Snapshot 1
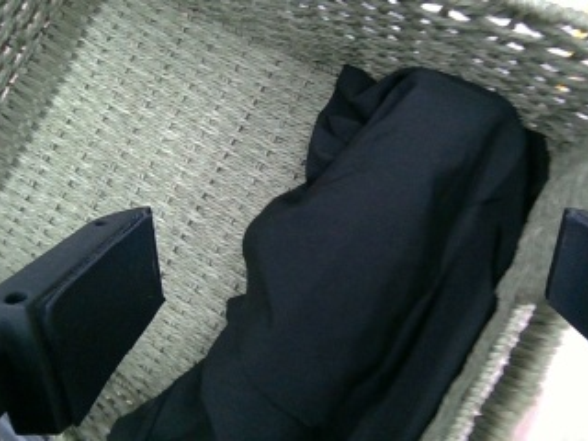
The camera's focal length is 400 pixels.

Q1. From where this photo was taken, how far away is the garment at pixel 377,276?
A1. around 177 millimeters

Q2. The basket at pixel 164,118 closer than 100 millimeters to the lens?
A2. no

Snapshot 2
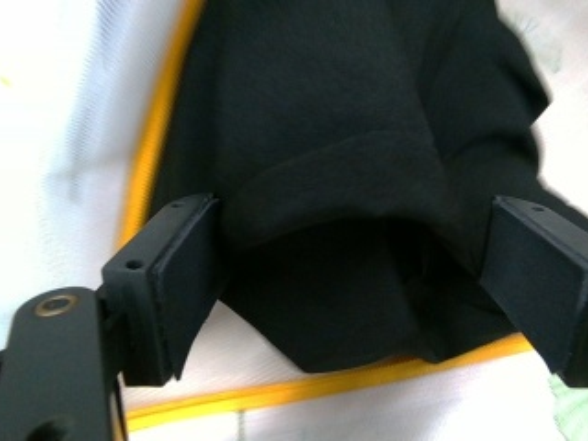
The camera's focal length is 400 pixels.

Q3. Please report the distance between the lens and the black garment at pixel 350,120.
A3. around 92 millimeters

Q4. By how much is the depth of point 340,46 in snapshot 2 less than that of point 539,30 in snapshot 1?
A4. 52 millimeters

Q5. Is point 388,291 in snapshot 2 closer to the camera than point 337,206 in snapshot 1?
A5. yes

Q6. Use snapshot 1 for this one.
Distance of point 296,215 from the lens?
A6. around 198 millimeters

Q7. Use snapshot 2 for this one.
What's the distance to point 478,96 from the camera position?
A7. around 163 millimeters

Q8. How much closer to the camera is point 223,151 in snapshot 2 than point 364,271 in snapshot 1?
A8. 80 millimeters

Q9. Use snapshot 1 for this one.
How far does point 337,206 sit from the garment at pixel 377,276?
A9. around 38 millimeters

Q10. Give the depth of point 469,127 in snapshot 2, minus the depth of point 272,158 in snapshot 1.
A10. -114 millimeters

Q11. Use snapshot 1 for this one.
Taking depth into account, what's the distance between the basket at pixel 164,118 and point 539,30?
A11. around 238 millimeters

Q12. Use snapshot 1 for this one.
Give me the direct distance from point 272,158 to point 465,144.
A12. around 131 millimeters

